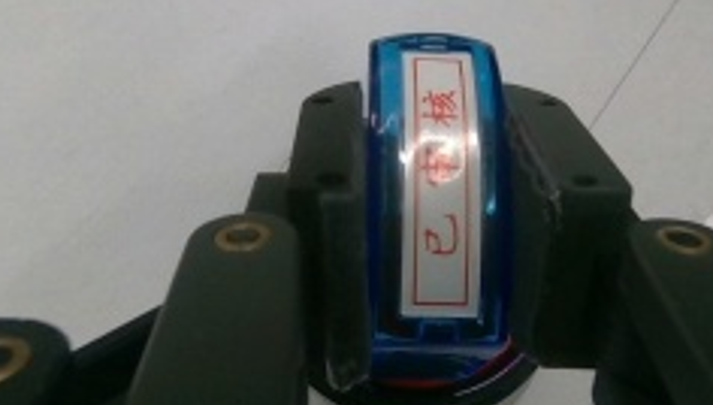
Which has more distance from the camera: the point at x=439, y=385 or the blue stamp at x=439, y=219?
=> the point at x=439, y=385
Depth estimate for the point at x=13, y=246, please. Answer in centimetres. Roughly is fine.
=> 14 centimetres
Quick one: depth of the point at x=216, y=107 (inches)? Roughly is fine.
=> 6 inches
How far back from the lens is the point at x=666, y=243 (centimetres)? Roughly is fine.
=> 8 centimetres
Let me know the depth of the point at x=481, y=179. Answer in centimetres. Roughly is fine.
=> 10 centimetres
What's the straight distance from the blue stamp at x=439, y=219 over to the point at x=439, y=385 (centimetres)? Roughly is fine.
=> 4 centimetres
